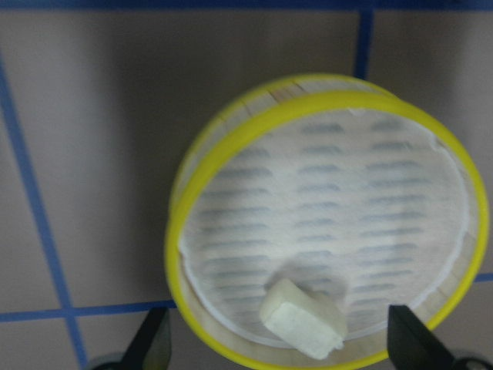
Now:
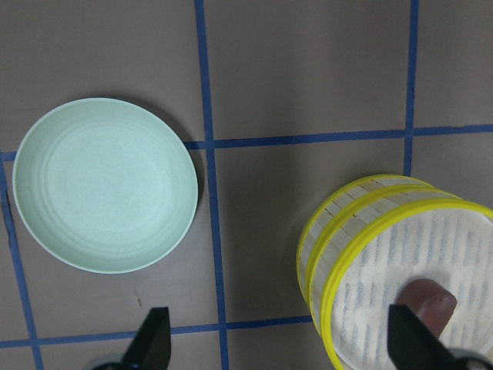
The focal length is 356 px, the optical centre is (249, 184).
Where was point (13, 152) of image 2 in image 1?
out of view
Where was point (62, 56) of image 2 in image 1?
out of view
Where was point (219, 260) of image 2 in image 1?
[41, 219]
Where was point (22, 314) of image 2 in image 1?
out of view
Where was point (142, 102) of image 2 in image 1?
out of view
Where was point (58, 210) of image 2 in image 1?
out of view
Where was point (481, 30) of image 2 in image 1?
out of view
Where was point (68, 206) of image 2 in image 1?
out of view
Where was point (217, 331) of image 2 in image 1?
[58, 317]
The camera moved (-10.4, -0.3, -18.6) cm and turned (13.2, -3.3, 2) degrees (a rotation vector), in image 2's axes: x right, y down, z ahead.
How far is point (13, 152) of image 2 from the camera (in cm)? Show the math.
In image 1: out of view, so can't triangulate
Estimated depth ≈ 40.6 cm
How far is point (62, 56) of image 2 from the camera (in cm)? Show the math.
In image 1: out of view, so can't triangulate
Estimated depth ≈ 38.9 cm
